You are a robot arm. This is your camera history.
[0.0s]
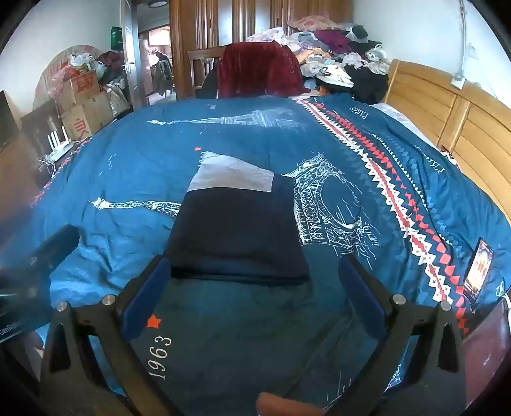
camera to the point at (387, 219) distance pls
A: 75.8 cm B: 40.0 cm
B: 40.0 cm
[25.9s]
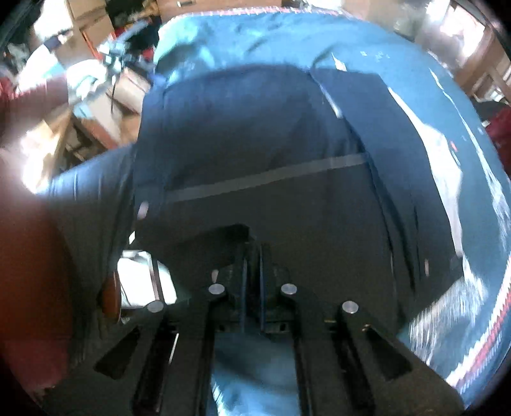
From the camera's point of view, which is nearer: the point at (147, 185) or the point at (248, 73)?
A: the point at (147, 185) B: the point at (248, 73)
A: the point at (147, 185)
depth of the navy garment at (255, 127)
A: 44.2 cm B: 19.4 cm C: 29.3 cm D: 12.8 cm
C: 29.3 cm
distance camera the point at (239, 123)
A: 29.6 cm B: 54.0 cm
A: 29.6 cm
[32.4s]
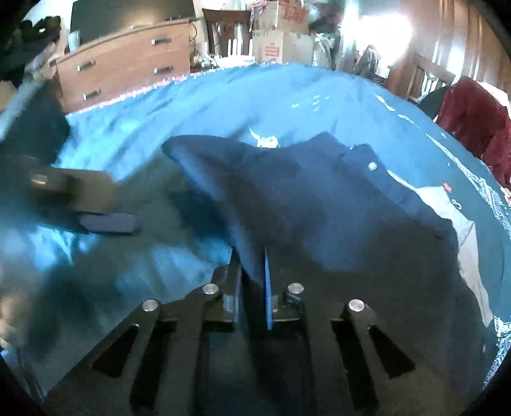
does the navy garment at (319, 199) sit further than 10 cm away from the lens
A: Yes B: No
A: Yes
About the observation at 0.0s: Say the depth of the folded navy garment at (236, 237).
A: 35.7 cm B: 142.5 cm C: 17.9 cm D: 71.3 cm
A: 35.7 cm
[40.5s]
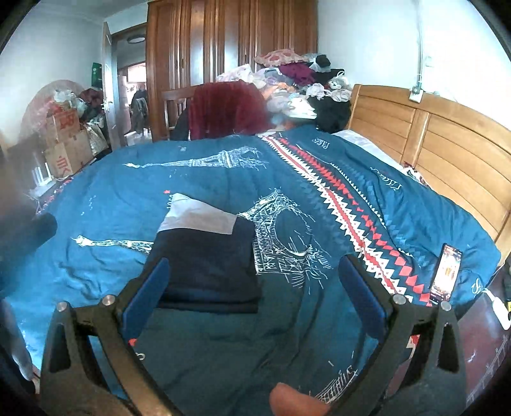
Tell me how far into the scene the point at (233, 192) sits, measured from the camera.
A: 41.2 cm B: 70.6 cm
B: 70.6 cm
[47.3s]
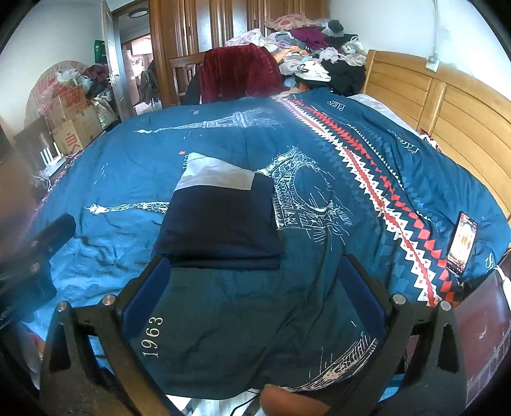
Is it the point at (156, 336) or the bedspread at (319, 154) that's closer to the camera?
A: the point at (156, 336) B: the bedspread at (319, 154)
A: the point at (156, 336)
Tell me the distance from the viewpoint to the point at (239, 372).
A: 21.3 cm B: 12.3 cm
A: 21.3 cm
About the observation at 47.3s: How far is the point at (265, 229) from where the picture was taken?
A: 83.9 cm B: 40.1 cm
B: 40.1 cm
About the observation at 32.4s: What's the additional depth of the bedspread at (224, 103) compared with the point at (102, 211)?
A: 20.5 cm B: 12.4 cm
A: 20.5 cm
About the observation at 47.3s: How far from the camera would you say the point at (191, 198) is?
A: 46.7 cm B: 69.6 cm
A: 46.7 cm
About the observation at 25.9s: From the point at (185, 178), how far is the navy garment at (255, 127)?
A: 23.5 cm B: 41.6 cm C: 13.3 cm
C: 13.3 cm
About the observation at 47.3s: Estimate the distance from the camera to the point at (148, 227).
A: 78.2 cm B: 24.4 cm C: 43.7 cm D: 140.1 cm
C: 43.7 cm
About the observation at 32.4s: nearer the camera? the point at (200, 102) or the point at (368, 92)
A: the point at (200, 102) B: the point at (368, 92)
A: the point at (200, 102)
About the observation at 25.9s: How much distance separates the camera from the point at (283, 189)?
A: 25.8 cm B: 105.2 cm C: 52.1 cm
A: 25.8 cm
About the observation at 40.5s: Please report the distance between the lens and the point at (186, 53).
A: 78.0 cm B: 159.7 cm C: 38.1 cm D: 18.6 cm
B: 159.7 cm
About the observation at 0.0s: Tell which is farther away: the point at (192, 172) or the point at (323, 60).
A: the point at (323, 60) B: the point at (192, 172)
A: the point at (323, 60)
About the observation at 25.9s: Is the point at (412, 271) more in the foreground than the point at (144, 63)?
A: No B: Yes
B: Yes
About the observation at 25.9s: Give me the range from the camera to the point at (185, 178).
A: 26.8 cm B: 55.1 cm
A: 26.8 cm
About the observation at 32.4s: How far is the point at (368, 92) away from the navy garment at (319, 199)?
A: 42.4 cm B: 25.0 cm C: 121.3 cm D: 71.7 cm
D: 71.7 cm
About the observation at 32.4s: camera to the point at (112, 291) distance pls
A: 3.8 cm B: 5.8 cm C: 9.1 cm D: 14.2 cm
D: 14.2 cm
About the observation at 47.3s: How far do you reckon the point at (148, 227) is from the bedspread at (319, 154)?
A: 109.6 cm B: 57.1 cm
B: 57.1 cm
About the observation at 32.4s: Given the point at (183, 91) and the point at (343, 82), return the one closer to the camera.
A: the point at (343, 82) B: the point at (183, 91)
B: the point at (183, 91)
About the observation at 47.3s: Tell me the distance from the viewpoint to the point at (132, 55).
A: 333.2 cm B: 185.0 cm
A: 333.2 cm
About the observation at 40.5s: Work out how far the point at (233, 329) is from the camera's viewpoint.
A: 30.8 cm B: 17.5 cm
A: 30.8 cm
